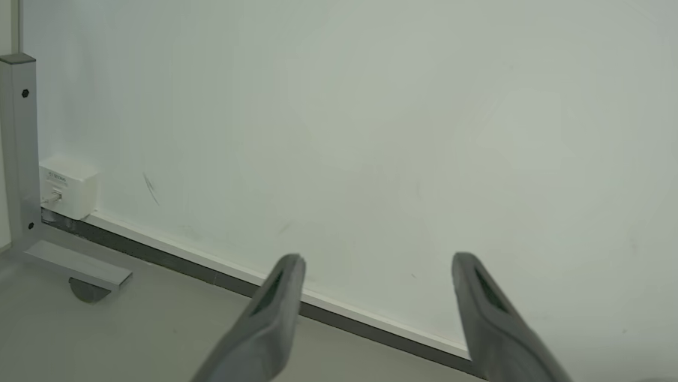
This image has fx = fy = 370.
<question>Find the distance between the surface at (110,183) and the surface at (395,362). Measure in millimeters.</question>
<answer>Around 690 millimetres.</answer>
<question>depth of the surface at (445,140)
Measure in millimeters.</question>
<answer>Estimated at 620 millimetres.</answer>
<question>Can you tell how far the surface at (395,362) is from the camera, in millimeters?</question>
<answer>765 millimetres, roughly.</answer>
